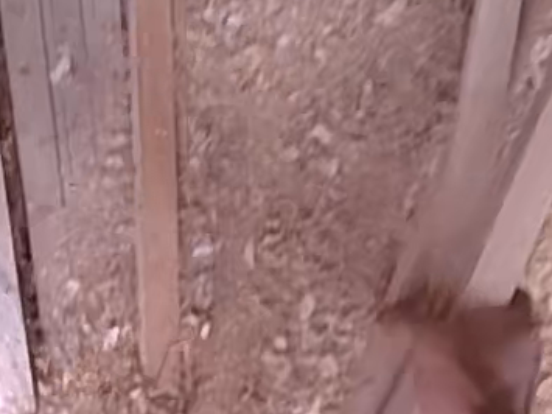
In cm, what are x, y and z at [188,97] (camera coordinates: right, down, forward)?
(-5.7, -7.2, 57.9)

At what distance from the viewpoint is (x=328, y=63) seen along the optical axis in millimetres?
601

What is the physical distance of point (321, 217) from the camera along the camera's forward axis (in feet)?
2.015

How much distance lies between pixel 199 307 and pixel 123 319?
0.053 m

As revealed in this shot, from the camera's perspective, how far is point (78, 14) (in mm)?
551

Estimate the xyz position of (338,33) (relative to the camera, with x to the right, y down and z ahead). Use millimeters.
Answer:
(41, -117, 599)

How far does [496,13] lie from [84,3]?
0.255 metres

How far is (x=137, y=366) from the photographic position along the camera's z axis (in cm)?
60.2

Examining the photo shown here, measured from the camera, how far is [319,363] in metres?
0.626

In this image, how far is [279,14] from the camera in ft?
1.915

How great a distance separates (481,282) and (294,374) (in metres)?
0.161

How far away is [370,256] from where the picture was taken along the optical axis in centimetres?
61.5

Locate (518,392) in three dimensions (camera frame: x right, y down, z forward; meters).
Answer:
(0.127, 0.098, 0.492)

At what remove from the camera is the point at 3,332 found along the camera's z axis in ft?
1.846

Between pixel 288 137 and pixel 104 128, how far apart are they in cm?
12.4

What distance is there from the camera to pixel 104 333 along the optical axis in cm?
59.5

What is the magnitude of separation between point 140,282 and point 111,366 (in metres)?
0.061

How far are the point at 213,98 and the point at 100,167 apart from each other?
88 millimetres
